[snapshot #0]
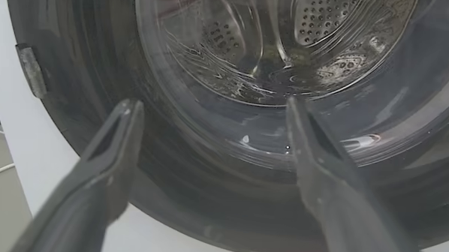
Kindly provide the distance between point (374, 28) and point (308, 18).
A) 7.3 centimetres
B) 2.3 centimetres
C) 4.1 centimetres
A

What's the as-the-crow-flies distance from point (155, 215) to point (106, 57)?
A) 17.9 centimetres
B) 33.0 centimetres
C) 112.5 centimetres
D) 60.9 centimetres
A

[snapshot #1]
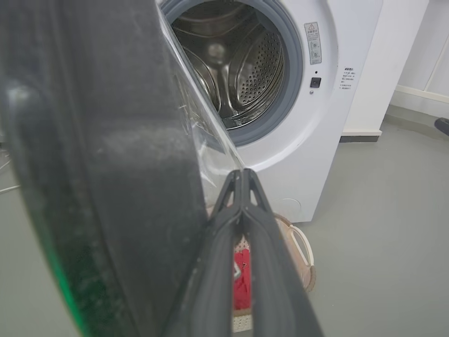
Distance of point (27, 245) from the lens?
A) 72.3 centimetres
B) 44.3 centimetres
A

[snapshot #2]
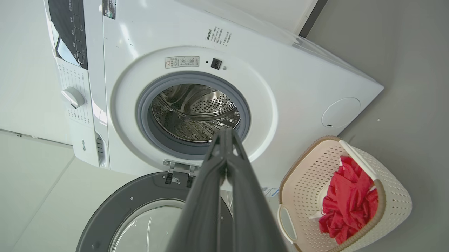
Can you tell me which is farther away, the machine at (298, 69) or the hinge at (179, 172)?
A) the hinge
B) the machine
A

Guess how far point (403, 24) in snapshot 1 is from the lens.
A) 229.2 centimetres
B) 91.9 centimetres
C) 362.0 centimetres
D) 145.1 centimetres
B

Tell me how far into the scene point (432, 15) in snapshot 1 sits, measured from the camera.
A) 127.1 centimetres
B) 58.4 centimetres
A

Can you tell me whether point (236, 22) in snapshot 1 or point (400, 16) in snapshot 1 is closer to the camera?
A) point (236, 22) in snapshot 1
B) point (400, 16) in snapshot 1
A

